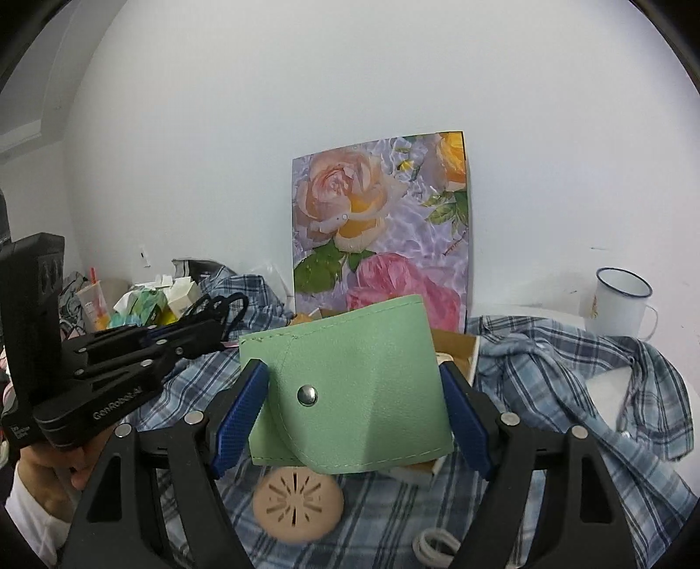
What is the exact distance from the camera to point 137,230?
815mm

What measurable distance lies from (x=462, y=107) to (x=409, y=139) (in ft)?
0.382

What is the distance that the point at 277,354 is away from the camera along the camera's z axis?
0.120 m

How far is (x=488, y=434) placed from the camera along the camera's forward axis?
63 millimetres

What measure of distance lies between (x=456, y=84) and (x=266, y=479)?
1.871 feet

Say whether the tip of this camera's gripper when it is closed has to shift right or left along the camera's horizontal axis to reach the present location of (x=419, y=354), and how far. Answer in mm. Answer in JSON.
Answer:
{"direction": "right", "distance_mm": 27}

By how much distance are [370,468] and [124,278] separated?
154.2cm

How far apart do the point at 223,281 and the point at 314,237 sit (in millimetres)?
211

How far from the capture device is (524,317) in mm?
318

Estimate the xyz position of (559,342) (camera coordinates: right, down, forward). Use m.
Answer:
(0.270, 0.064, 0.263)

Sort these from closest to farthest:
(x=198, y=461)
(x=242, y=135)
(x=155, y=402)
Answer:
(x=198, y=461), (x=155, y=402), (x=242, y=135)

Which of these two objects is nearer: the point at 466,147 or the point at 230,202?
the point at 466,147

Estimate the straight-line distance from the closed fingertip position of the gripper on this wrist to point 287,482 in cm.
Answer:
15.7

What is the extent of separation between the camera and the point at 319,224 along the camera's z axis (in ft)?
1.430

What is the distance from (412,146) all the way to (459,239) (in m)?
0.151

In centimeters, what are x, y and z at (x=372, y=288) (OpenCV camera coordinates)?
(3.5, -0.6, 40.8)

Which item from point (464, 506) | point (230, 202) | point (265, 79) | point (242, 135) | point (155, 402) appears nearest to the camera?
point (464, 506)

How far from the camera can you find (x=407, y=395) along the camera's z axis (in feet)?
0.325

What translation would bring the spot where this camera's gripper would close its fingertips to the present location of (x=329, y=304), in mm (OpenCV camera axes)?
(-35, -16, 320)

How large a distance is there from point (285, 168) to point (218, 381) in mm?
405

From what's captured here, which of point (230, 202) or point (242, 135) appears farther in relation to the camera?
point (230, 202)

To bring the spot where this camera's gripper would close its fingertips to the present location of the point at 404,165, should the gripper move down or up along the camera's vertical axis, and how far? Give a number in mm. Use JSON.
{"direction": "up", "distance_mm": 218}

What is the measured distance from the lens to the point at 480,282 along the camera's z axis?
17.04 inches

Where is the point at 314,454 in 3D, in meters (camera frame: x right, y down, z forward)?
(-0.015, 0.069, 0.099)

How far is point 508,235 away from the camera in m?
0.383

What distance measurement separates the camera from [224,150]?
517 millimetres

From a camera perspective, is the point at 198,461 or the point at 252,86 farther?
the point at 252,86
